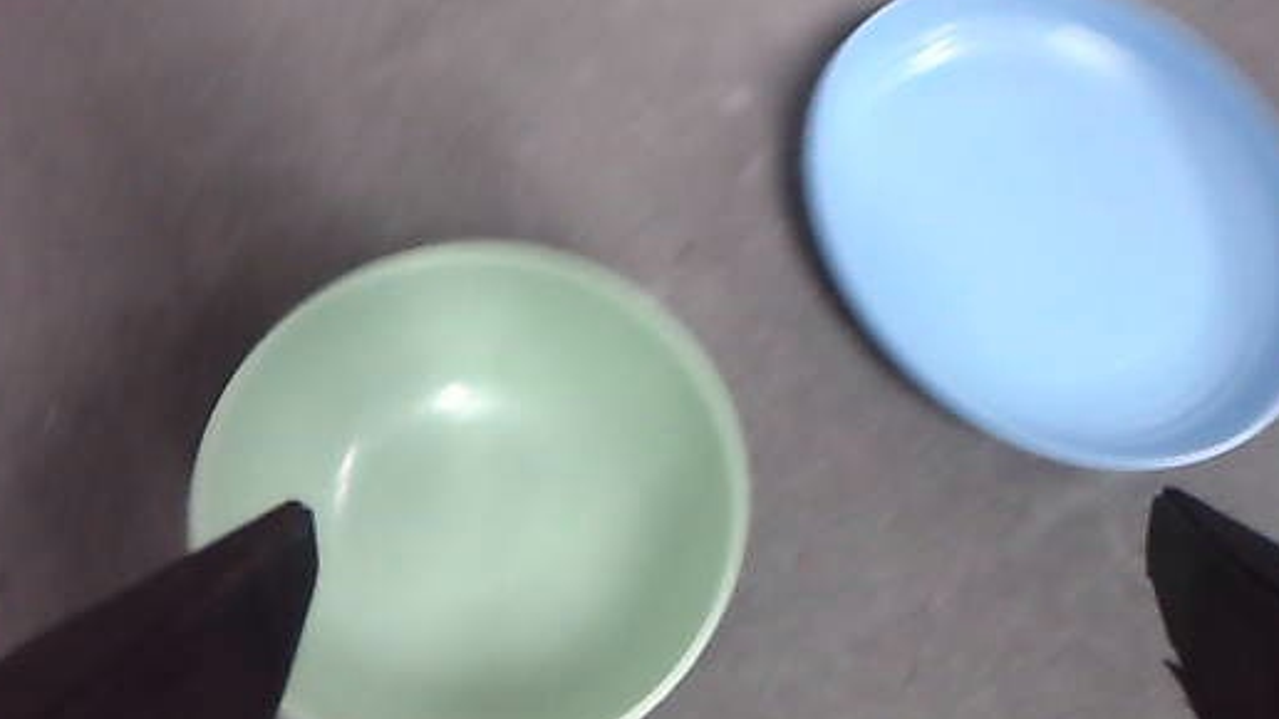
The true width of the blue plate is 7.9 in.
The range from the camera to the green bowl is 13.9 in.
